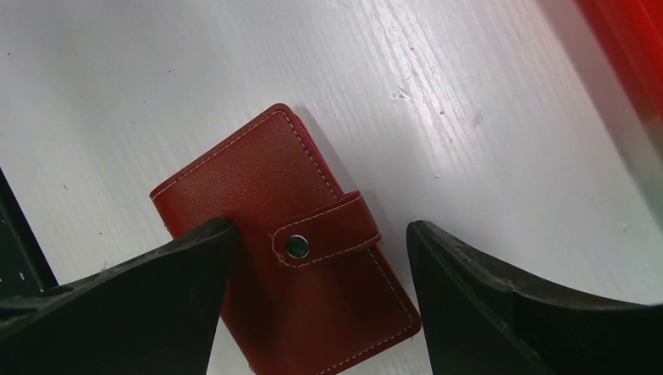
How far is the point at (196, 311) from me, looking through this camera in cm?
10.3 cm

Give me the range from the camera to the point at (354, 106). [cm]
15.2 cm

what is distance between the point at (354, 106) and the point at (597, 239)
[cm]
10.9 cm

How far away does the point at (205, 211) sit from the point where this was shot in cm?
14.5 cm

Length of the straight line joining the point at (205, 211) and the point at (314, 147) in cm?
5.0 cm

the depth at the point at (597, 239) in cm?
14.4 cm

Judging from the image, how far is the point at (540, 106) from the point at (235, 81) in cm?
12.5 cm

